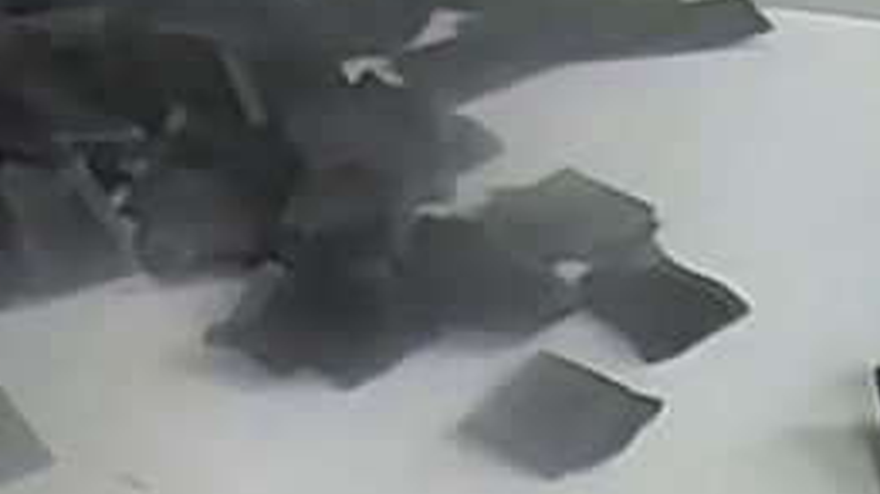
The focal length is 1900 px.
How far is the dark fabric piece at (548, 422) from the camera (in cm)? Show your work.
Opposite edges: (458, 431), (662, 404)
Real size: about 6.9 cm
Size in the image = sqrt((662 - 458)^2 + (431 - 404)^2) = 206 px
Distance from the camera = focal length * real size / size in the image = 1900 * 6.9 / 206 = 63.6 cm
